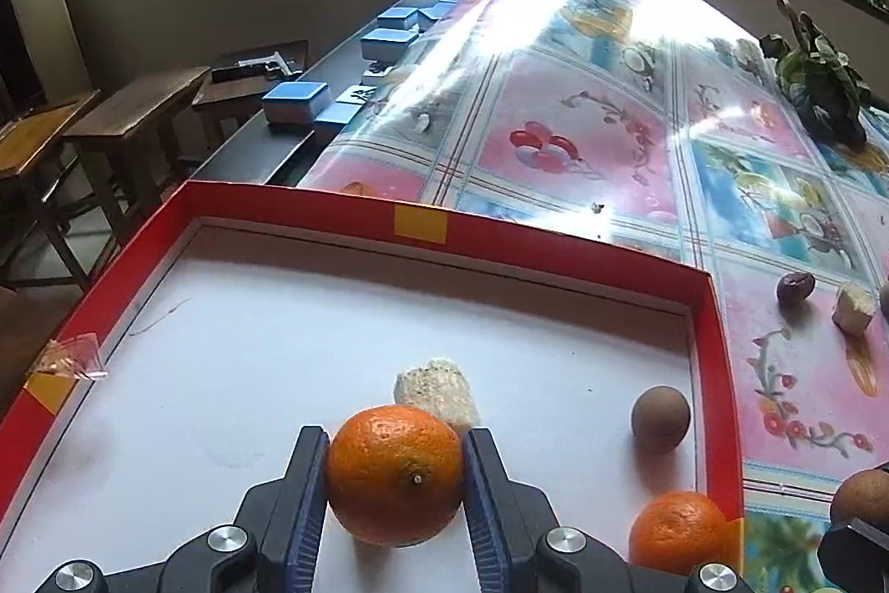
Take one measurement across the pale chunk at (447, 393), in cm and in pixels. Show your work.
Real size ≈ 2.7 cm
Endpoints: (403, 371), (477, 408)
Size in the image = √((477 - 403)² + (408 - 371)²) = 83 px
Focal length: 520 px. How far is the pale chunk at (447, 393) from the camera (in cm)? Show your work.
Depth = focal length · real size / size in the image = 520 · 2.7 / 83 = 16.9 cm
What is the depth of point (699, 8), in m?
0.437
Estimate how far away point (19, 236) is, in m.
1.441
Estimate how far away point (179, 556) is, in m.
0.073
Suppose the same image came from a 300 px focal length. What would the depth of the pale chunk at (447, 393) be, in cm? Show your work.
Depth = focal length · real size / size in the image = 300 · 2.7 / 83 = 9.8 cm
